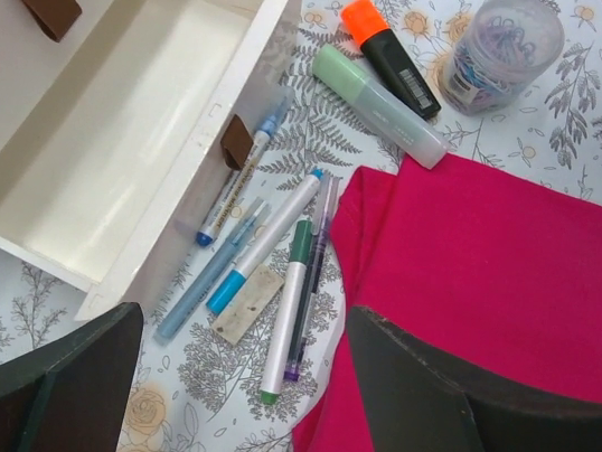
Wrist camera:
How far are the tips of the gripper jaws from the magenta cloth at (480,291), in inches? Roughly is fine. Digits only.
8
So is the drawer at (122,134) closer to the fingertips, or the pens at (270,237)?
pens
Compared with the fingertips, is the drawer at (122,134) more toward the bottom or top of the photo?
top
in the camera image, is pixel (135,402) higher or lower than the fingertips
lower
